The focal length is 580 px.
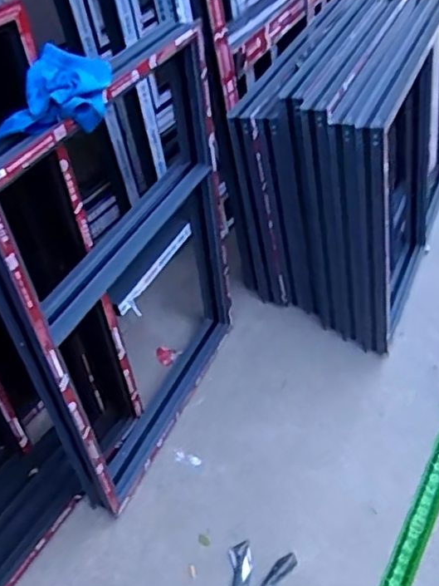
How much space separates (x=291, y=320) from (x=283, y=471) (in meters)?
0.510

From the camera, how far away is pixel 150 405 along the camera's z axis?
158.9 cm

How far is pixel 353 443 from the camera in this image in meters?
1.604

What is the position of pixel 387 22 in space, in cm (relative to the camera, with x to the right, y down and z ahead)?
(49.9, -80.0, 171.5)

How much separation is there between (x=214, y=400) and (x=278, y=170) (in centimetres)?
66.1

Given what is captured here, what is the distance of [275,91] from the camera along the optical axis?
1560 millimetres

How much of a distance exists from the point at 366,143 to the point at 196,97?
41.9cm

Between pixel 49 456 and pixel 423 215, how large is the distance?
1.594 meters

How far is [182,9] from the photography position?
1.599 metres

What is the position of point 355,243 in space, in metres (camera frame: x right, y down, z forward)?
(0.398, -0.143, 1.701)

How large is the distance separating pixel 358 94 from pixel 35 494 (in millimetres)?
1247

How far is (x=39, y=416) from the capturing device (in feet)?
5.066

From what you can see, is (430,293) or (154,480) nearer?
(154,480)

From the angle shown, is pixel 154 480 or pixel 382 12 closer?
pixel 154 480

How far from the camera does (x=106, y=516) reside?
141.7 cm

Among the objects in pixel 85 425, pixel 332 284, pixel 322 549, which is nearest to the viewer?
pixel 85 425

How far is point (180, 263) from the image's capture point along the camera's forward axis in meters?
1.911

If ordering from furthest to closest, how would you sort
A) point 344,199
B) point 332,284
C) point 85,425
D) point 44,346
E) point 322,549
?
point 332,284 > point 344,199 > point 322,549 > point 85,425 > point 44,346

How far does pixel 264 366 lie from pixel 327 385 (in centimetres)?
19.5

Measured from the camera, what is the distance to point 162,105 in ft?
5.650

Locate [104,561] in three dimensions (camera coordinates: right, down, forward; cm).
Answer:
(-26.5, 61.7, 135.1)

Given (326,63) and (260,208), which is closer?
(326,63)

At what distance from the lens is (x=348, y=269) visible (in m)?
1.761
